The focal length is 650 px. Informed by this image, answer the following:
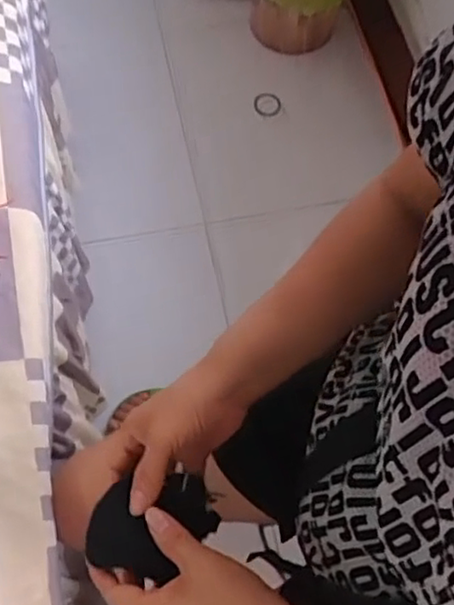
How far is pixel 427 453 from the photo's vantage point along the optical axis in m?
0.344

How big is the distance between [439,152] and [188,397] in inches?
9.32

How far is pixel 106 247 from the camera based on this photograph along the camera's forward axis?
1229 millimetres

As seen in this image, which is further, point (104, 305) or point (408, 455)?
point (104, 305)

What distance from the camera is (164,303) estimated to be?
1.344 meters

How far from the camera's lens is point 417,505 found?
1.188 ft

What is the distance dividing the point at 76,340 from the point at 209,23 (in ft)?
3.131

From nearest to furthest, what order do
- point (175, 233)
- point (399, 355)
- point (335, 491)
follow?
point (399, 355) → point (335, 491) → point (175, 233)

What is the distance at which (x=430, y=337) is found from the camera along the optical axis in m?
0.308

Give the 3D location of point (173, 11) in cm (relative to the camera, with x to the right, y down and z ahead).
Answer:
(-12.6, -67.8, 149.8)

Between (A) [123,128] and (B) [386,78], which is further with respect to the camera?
(A) [123,128]

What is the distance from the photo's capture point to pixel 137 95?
1753mm

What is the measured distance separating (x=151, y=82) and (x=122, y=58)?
0.122m

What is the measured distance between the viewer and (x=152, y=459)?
0.469 metres

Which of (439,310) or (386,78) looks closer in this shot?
(439,310)

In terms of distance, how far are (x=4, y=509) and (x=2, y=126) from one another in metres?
0.468

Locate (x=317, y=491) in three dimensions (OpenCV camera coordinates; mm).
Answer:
(69, 147, 511)

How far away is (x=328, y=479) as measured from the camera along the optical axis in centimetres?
50.1

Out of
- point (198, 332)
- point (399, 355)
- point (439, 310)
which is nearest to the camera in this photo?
point (439, 310)

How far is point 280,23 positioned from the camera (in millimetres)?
1333

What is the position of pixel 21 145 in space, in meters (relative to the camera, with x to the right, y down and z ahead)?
(-0.269, -0.206, 0.826)

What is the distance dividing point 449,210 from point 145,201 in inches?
67.68

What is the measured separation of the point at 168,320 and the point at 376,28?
0.731 m
